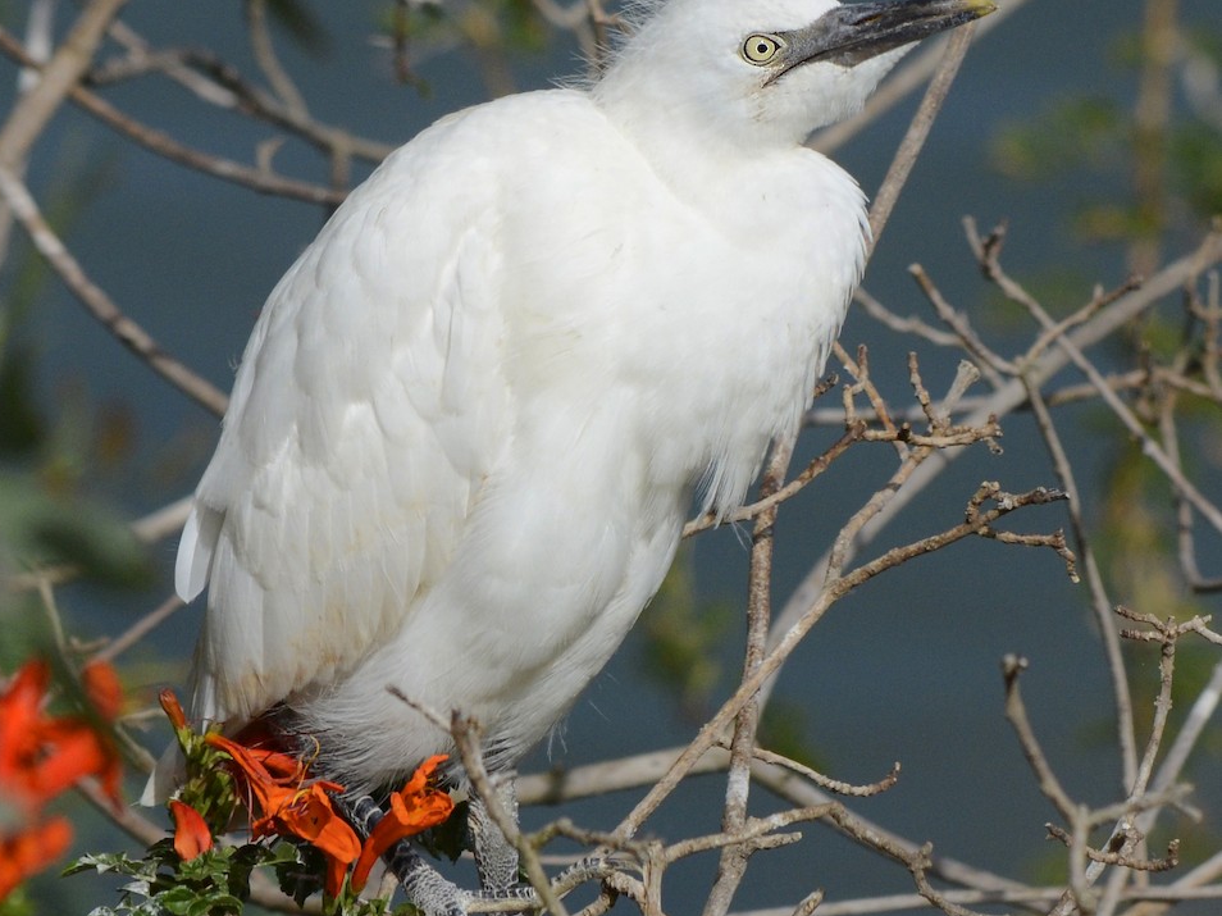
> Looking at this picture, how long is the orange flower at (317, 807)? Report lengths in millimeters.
Approx. 79 mm
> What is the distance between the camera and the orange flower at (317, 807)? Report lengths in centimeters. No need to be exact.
Approx. 75 cm
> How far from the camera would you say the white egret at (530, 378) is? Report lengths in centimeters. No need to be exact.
Approx. 81 cm
